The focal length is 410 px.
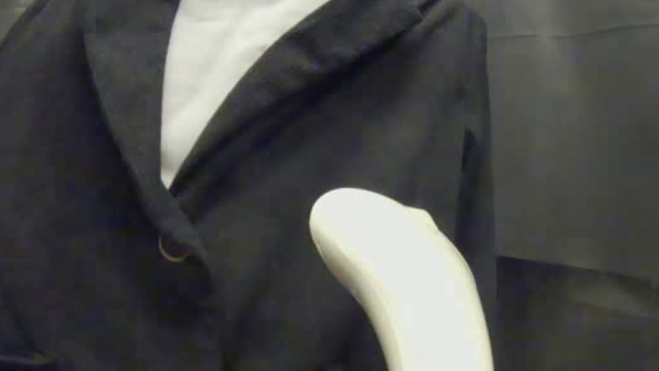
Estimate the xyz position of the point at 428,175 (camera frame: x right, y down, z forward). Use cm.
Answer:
(6.5, -0.8, 27.2)

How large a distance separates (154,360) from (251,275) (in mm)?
78

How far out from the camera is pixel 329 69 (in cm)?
24.4

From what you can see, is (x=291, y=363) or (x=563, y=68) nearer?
(x=291, y=363)

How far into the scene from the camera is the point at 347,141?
0.255 metres

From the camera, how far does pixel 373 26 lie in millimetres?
255

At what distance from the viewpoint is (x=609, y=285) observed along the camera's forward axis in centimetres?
35.4

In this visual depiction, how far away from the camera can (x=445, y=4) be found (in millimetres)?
306

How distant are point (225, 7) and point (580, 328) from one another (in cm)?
49.7

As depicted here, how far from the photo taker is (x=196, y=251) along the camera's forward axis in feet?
0.673

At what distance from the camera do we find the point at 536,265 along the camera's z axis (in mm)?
450

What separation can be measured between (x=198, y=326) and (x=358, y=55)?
204 mm

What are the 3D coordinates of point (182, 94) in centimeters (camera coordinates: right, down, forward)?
(-8.9, -6.5, 22.6)

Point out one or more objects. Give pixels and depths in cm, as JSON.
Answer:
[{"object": "white shirt", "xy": [219, 51], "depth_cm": 23.9}]

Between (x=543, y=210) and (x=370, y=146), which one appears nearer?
(x=370, y=146)

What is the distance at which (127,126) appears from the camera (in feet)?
0.632

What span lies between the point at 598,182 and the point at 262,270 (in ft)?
1.229

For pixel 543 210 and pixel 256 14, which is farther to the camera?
pixel 543 210
